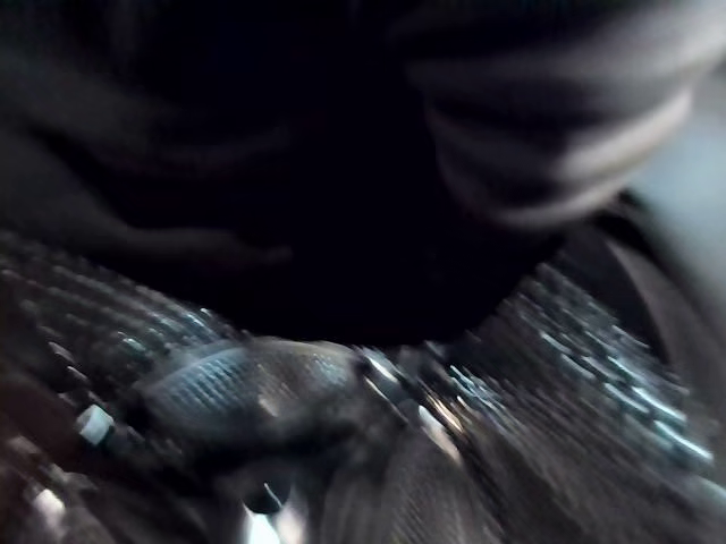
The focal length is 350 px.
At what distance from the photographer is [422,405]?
8.3 centimetres

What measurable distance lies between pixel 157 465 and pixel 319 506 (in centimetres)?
3.4

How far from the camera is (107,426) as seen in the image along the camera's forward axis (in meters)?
0.072

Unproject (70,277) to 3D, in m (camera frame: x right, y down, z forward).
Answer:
(-0.065, -0.004, 0.077)

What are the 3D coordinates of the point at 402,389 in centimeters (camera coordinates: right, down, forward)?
(0.8, 2.3, 8.5)

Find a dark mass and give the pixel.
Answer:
(342, 227)

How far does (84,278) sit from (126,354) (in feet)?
0.063

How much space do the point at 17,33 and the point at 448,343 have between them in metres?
0.119

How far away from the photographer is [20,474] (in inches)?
2.44

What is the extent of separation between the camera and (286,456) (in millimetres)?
76

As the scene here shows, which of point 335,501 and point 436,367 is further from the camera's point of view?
point 436,367

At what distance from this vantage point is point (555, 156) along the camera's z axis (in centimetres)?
6.7

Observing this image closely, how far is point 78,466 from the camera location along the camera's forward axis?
0.218 ft

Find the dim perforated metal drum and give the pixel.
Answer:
(590,353)

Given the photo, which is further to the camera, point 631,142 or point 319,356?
point 319,356

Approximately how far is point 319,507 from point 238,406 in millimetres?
27

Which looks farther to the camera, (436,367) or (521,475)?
(521,475)

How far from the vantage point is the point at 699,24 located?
9.4 cm

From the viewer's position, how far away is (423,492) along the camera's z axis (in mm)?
75
